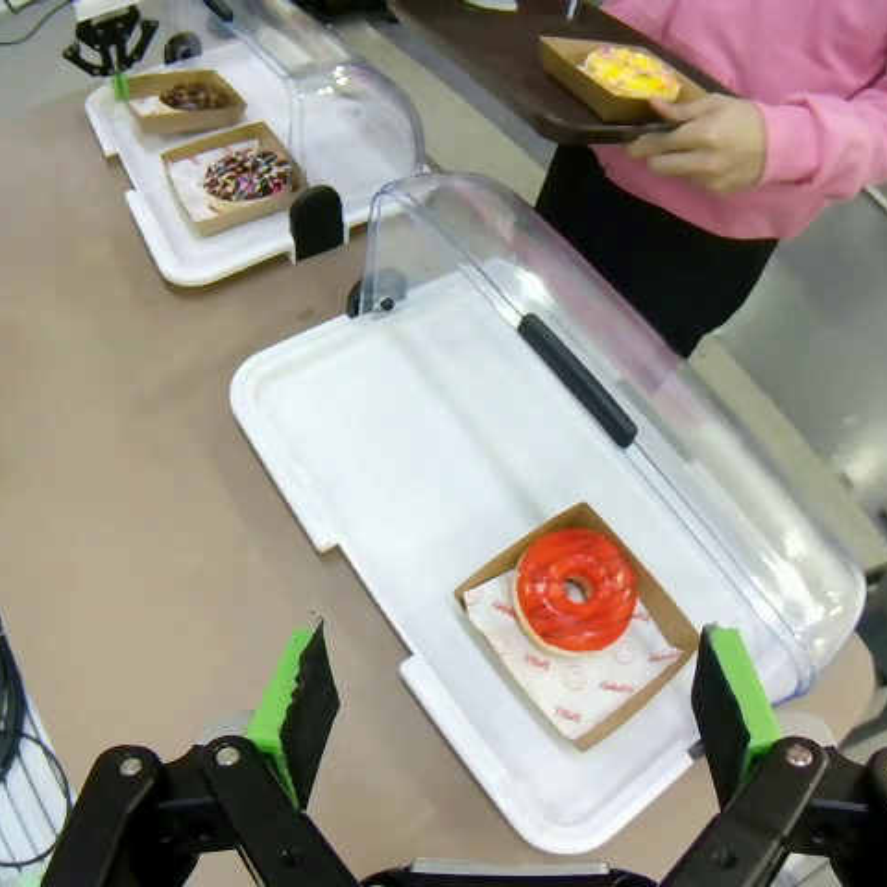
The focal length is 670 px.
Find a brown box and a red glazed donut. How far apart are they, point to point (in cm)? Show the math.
Brown box: pixel (673, 623), depth ≈ 48.4 cm
Red glazed donut: pixel (583, 558), depth ≈ 47.8 cm
Offset in the image plane ≈ 8.8 cm
Depth offset = 48.4 − 47.8 = 0.6 cm
Total distance = √(offset in the image plane² + depth offset²) = √(8.8² + 0.6²) = 8.8 cm
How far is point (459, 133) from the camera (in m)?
2.201
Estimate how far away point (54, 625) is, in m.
0.415
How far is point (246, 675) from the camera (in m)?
0.432
